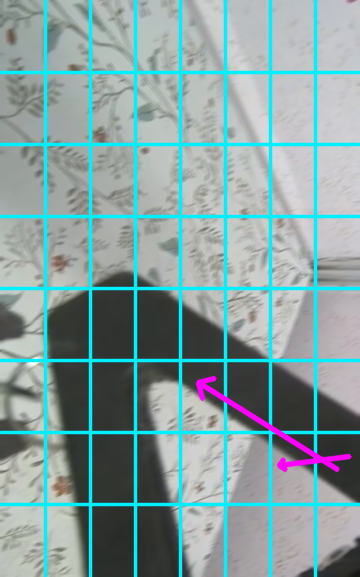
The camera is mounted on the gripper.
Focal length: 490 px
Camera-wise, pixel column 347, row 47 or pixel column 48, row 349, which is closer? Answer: Pixel column 48, row 349 is closer.
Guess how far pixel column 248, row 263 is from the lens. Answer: Somewhere near 0.649 m.
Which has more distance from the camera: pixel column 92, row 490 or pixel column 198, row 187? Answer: Pixel column 198, row 187 is the more distant one.
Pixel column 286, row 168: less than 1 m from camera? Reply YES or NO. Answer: YES.
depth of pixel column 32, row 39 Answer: Estimated at 0.418 m.
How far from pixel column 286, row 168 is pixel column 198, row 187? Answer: Looks like 0.215 m.
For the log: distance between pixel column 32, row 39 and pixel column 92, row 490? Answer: Just about 0.409 m.
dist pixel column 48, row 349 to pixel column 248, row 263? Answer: Just about 0.581 m.
